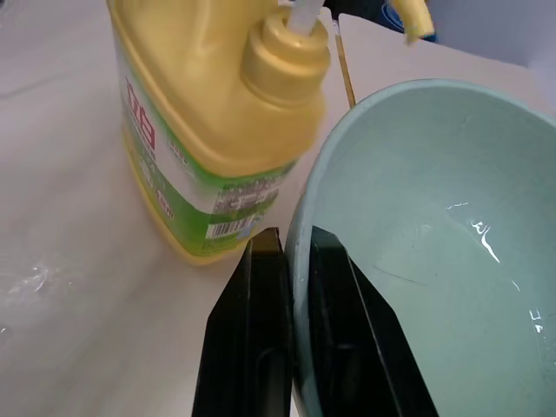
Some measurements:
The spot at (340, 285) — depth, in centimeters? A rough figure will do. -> 7
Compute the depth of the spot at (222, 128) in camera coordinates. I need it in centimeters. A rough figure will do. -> 12
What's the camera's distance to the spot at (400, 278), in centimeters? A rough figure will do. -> 13
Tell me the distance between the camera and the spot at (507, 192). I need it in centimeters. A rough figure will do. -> 14
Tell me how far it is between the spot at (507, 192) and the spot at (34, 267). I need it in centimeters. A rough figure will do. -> 26
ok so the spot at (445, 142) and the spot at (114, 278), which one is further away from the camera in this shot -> spot at (114, 278)
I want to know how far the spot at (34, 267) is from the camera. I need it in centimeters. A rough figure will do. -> 21
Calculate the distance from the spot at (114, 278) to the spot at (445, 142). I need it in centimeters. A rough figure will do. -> 20
